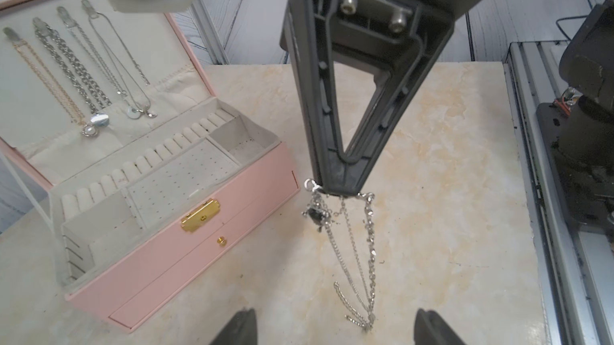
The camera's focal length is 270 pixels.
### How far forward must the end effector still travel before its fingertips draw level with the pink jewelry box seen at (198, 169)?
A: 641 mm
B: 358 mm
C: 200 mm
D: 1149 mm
C

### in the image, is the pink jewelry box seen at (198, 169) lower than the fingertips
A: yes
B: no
B

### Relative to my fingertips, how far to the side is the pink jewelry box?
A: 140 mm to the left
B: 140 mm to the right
A

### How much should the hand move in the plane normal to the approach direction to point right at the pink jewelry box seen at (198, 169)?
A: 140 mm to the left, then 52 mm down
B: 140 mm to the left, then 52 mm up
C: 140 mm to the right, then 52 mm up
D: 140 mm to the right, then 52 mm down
A

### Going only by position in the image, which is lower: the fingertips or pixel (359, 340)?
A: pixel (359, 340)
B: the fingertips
A

